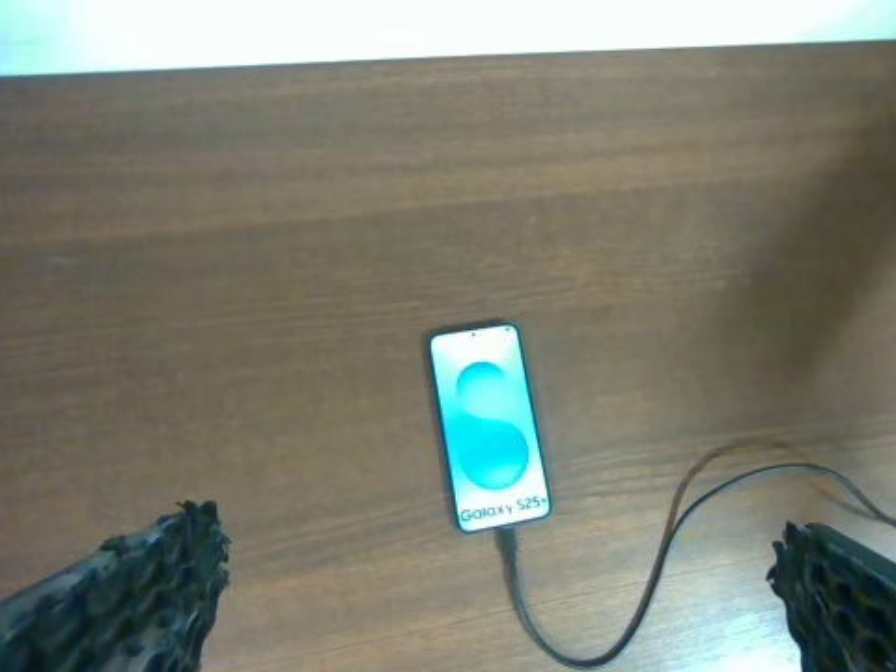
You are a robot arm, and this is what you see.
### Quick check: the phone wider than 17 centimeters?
no

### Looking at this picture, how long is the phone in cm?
around 15.8 centimeters

